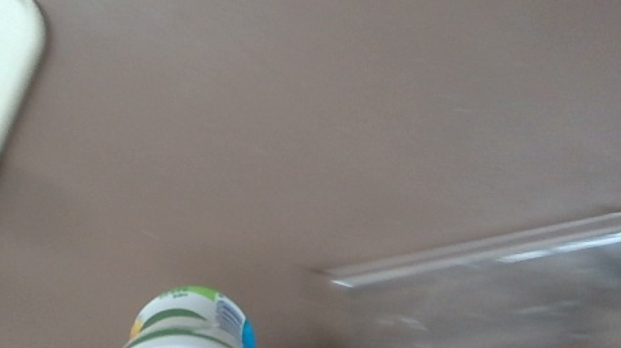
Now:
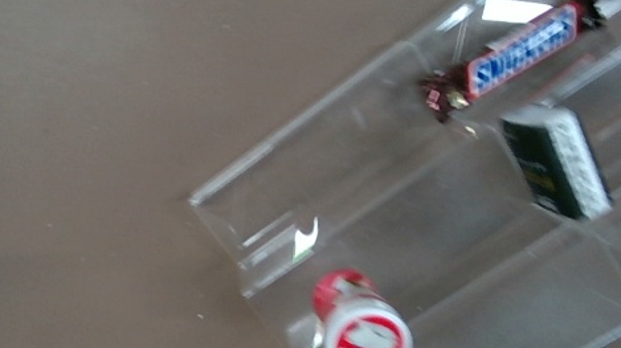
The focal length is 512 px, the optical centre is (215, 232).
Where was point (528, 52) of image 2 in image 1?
out of view
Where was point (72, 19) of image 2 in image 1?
[299, 19]
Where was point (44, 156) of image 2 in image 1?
[186, 155]
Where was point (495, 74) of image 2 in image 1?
out of view
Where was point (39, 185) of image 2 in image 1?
[162, 185]
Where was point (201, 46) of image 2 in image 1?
[427, 118]
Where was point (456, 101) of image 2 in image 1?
out of view
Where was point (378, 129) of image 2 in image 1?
[566, 291]
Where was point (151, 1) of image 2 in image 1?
[398, 43]
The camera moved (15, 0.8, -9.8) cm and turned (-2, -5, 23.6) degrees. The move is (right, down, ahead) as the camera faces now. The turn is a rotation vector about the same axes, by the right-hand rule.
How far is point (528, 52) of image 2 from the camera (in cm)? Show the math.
Same point in image 1: out of view, so can't triangulate
Depth ≈ 39.8 cm
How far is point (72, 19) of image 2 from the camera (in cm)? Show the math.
Same point in image 1: (299, 19)
Lens distortion: small
With the camera's turn undone = (299, 19) rotated by (2, 5, -23.6) degrees = (247, -30)
Shift in x = 247 - 72 = 175 px
Pixels from centre = 247 - 215 = 32 px
Depth = (focal length × move right - pixels from centre × move ahead) / shift = (512 × 15 - 32 × (-9.8)) / 175 = (7680 - (-313.6)) / 175 = 7993.6 / 175 = 45.7 cm
